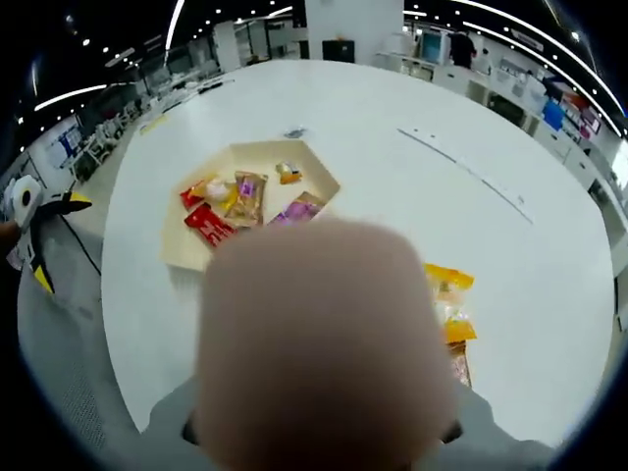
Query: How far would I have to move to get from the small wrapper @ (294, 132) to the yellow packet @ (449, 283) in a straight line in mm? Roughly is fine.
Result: 303
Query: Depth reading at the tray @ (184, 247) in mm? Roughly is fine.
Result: 196
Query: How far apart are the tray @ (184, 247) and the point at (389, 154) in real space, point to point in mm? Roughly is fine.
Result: 297
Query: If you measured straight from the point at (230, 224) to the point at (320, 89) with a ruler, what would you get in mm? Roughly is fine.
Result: 523
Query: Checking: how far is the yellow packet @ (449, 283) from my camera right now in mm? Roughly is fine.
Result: 143
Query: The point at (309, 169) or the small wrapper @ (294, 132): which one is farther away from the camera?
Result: small wrapper @ (294, 132)
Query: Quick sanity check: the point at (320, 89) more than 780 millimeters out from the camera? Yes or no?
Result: no
